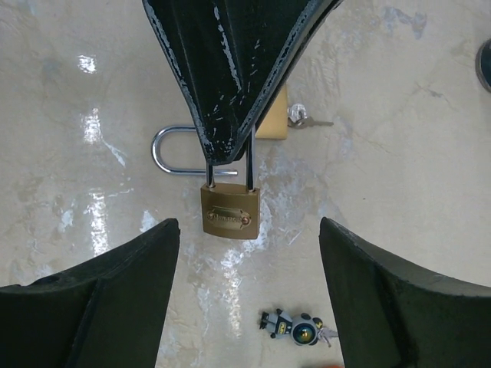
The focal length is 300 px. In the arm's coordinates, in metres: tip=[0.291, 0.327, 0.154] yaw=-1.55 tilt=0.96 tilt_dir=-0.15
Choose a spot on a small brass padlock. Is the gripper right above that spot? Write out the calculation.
Small brass padlock: pixel (231, 206)
Where the gripper would land: (248, 224)
Offset right in the image ≈ -0.009 m
Offset up in the image ≈ 0.009 m
Image right, in the arm's axes = (cos(yaw), sin(yaw)) = (cos(-1.55), sin(-1.55)) = (0.021, -1.000)
Image up, in the arm's axes = (-sin(yaw), cos(yaw)) = (1.000, 0.021)
Move = offset right × image right + offset up × image up = -0.009 × (0.021, -1.000) + 0.009 × (1.000, 0.021) = (0.009, 0.009) m
Target = tip + move = (0.291, 0.327) + (0.009, 0.009) = (0.300, 0.336) m
Distance to move = √(0.009² + 0.009²) = 0.013 m
Lined up (within 0.02 m)? 0.013 < 0.02, so yes
